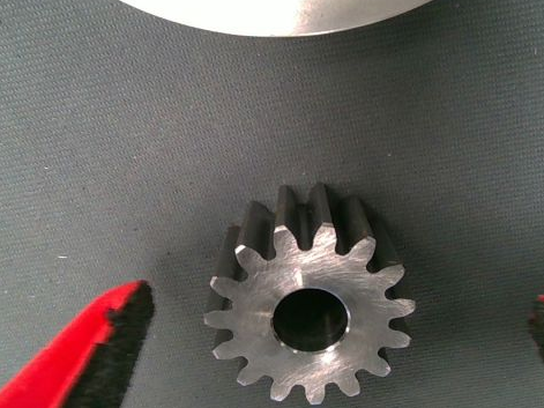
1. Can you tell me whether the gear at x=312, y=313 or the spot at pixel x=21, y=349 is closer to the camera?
The gear at x=312, y=313 is the nearer one.
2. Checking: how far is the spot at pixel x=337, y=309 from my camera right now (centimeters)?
Somewhere near 9.6cm.
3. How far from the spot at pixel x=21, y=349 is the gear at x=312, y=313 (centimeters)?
About 8.1cm, straight-line.
